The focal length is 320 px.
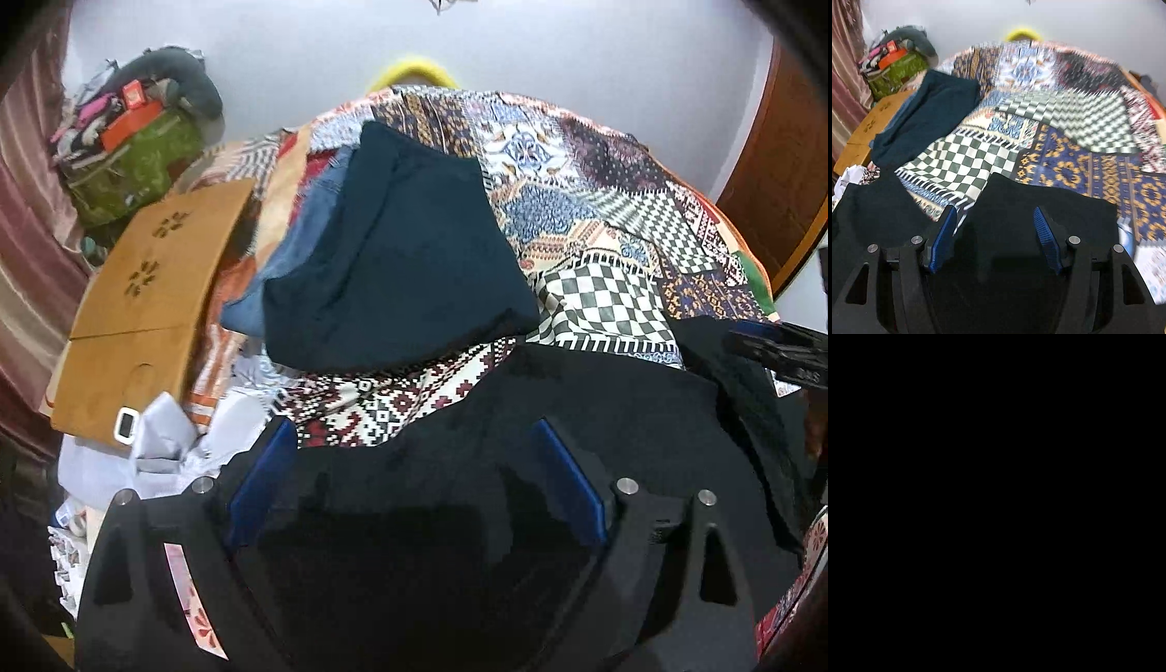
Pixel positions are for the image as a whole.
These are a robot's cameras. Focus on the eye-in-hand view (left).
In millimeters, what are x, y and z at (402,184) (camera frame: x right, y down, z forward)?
(-14, -180, 356)

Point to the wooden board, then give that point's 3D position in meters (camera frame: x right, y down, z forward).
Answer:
(150,289), at (-0.396, -0.067, 0.354)

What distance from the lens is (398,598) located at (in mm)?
125

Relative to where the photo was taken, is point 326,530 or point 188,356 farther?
point 188,356

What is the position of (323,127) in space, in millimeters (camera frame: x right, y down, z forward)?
(-169, -386, 485)

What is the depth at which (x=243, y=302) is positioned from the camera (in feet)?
0.939

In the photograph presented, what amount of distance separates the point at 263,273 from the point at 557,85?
151.0 centimetres

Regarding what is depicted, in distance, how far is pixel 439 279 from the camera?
306 mm

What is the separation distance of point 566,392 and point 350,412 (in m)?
0.172

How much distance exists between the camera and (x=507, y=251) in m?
0.330

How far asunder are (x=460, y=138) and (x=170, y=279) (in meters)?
0.525

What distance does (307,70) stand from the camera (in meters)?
0.912

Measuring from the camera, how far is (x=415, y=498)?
156 millimetres

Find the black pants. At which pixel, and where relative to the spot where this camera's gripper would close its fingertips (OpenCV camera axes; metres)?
(596,414), offset (0.108, 0.013, 0.031)

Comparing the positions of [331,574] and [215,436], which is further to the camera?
[215,436]

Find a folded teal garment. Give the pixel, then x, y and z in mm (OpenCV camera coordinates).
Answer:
[393, 247], at (-20, -89, 321)

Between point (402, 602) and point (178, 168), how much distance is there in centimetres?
109.6

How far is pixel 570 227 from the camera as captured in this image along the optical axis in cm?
30.3

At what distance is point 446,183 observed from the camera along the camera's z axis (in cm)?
37.6

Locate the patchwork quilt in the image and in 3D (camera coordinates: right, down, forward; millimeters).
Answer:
[596,207], at (230, -161, 331)

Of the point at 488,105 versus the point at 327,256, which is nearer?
the point at 327,256
